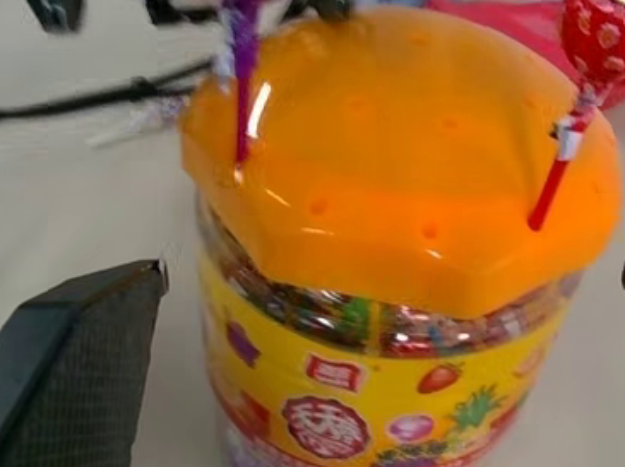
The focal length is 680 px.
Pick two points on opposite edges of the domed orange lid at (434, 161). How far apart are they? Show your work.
Physical span ≈ 12.4 cm
Edges: (186, 113), (618, 198)
Apparent span = √((618 − 186)² + (198 − 113)²) = 440 px
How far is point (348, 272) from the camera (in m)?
0.17
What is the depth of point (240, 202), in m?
0.18
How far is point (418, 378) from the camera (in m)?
0.19
